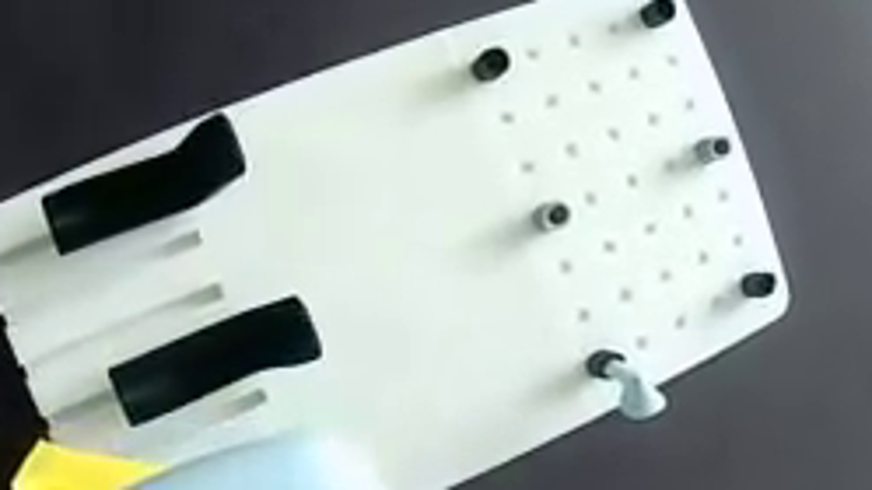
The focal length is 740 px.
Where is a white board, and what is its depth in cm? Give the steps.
Position in the image: (390, 197)
Edge pixels: (312, 78), (470, 478)
Size in pixels = √((470 − 312)² + (478 − 78)²) = 430 px
Real size ≈ 15.8 cm
Depth = focal length × real size ÷ size in pixels = 740 × 15.8 ÷ 430 = 27.2 cm
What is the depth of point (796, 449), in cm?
30.3
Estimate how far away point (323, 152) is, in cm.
25.8
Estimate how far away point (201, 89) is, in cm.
25.9
